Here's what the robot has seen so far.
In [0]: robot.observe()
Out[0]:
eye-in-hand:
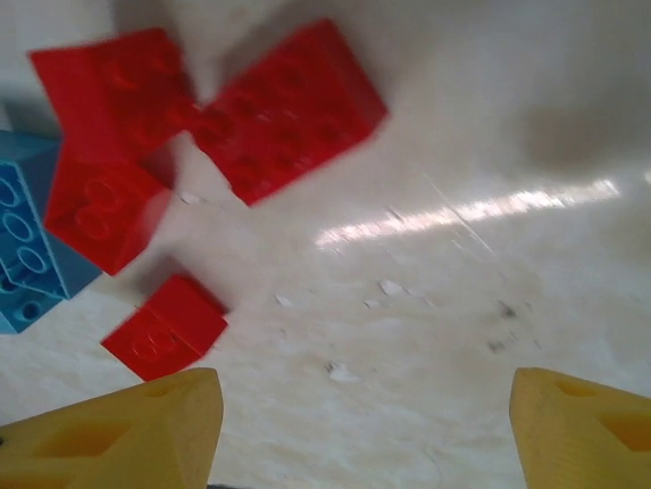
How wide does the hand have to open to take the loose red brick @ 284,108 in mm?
About 30 mm.

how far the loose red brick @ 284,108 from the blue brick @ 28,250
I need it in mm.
Looks like 137 mm.

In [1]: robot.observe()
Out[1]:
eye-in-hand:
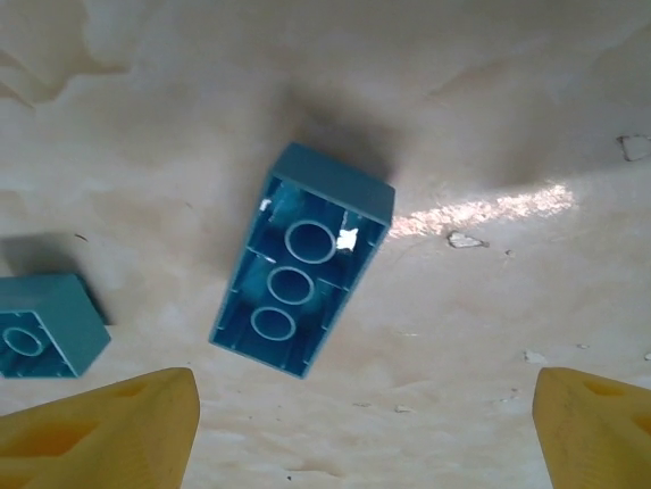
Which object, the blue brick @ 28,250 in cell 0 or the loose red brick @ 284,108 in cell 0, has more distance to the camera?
The blue brick sits farther back.

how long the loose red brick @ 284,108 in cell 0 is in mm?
49 mm or so.

